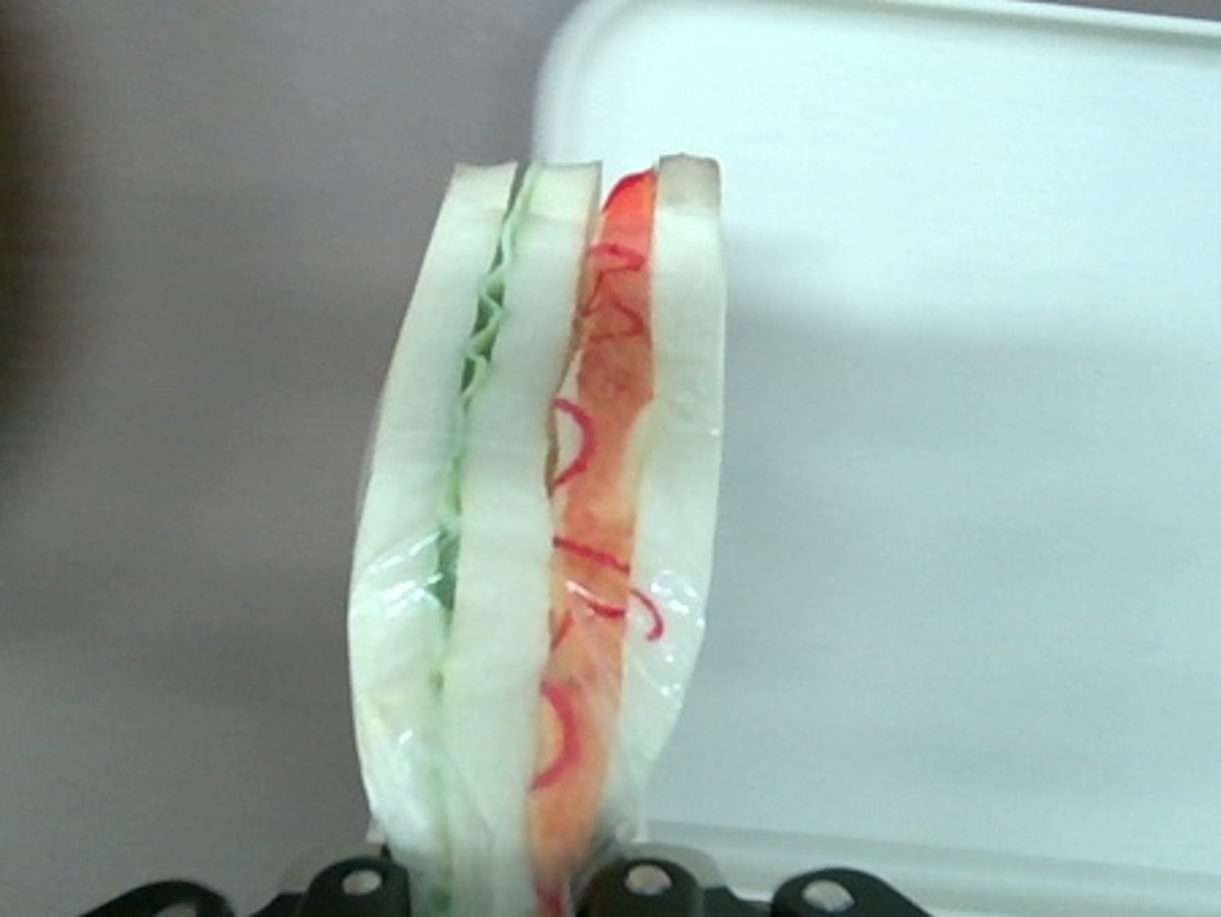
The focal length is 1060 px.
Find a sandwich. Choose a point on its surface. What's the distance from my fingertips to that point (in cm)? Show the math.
Where the fingertips would meet: at (515, 799), depth ≈ 16.3 cm
Sandwich: at (535, 584), depth ≈ 14.9 cm
Forward = object depth - fingertip depth = 14.9 - 16.3 = -1.4 cm
Right of the fingertips ≈ 0.4 cm
Down from the fingertips ≈ -3.5 cm
Distance = sqrt(forward^2 + right^2 + down^2) = sqrt((-1.4)^2 + 0.4^2 + (-3.5)^2) = 3.8 cm
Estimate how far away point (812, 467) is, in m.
0.297
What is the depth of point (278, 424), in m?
0.300
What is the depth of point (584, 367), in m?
0.165
